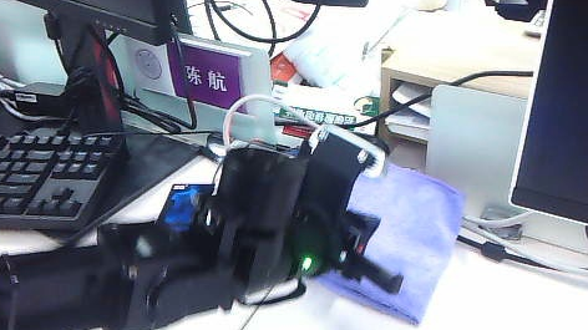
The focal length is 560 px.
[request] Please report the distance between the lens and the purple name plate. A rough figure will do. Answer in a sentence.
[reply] The depth of the purple name plate is 70 centimeters.
